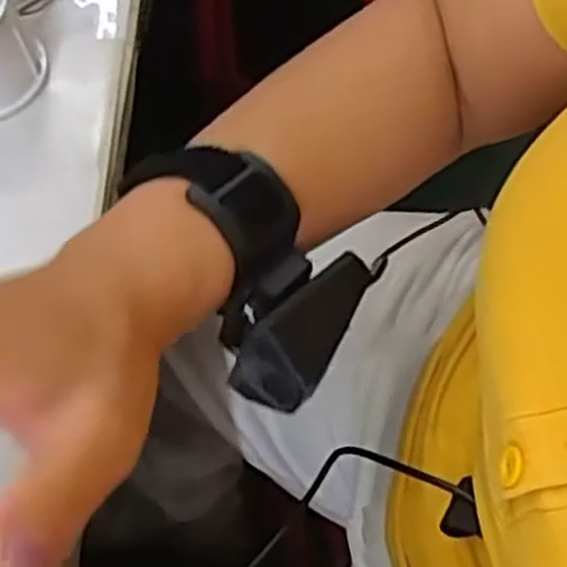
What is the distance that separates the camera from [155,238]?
0.891 ft

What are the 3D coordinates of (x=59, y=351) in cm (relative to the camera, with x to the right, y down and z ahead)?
(-5.9, 1.8, 22.4)

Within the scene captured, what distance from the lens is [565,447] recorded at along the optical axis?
24.0 centimetres

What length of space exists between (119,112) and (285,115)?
11.2 centimetres

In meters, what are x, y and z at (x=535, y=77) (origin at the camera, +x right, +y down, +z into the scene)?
(0.105, -0.086, 0.345)

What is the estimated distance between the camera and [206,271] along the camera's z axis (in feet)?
0.915

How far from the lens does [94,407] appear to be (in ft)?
0.710

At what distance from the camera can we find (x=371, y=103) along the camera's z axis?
1.128ft

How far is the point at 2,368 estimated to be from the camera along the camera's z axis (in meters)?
0.212

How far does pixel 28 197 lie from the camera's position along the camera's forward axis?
1.285ft

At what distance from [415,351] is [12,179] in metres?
0.243

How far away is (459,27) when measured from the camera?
1.109 ft

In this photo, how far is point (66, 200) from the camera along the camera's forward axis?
39.2cm

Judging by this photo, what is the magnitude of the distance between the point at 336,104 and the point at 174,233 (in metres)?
0.105

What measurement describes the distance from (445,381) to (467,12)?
0.577 ft

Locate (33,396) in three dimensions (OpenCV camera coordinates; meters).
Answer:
(-0.064, 0.028, 0.215)
